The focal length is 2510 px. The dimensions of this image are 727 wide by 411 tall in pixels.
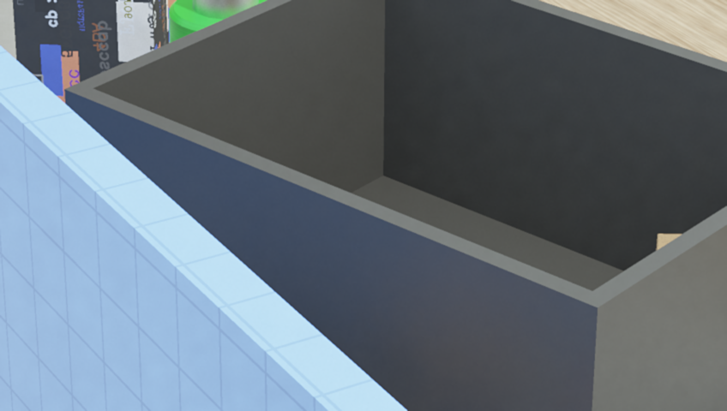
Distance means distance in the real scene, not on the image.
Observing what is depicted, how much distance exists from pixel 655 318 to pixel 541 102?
34.4 cm

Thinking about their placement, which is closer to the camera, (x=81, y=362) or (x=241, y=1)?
(x=81, y=362)

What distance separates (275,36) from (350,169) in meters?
0.15

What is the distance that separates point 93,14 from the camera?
176.4 centimetres

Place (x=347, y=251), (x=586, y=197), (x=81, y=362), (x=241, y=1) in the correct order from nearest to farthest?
1. (x=81, y=362)
2. (x=347, y=251)
3. (x=586, y=197)
4. (x=241, y=1)

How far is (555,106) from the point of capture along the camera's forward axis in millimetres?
1662

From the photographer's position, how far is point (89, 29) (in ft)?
5.81

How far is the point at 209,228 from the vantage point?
148.6 centimetres

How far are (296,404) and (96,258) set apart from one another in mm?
144

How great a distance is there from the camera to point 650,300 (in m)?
1.34

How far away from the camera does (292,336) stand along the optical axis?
0.78 m

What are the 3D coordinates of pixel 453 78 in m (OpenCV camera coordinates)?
(0.062, -0.087, 1.714)

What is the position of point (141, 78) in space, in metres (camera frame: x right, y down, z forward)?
(-0.138, -0.079, 1.562)

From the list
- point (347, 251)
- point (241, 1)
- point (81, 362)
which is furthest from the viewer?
point (241, 1)

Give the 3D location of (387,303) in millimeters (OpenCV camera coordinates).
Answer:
(13, 55, 1407)

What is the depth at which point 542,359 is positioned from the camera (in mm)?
1341

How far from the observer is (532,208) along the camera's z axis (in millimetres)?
1709

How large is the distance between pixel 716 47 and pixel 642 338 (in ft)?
7.35

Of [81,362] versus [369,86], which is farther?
[369,86]

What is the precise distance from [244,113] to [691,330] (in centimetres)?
39.2

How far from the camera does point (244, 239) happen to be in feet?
4.82

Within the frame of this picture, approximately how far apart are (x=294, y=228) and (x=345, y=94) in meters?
0.31

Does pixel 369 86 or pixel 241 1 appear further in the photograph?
pixel 241 1
